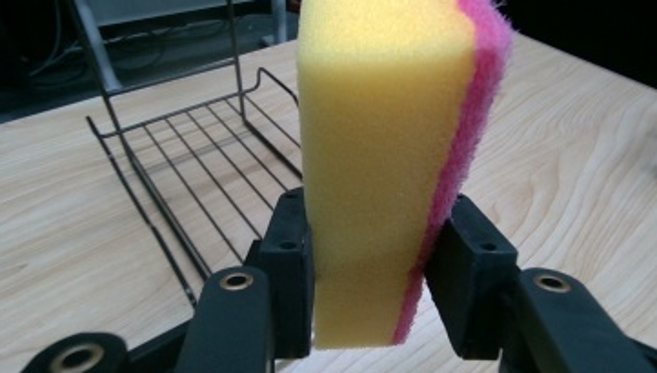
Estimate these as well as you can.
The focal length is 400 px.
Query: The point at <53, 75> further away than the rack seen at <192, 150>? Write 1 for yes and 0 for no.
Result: 1
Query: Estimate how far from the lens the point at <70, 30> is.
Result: around 160.5 cm
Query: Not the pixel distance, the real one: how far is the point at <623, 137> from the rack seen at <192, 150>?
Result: around 42.2 cm
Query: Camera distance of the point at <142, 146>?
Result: around 34.5 cm
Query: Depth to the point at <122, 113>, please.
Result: around 37.7 cm
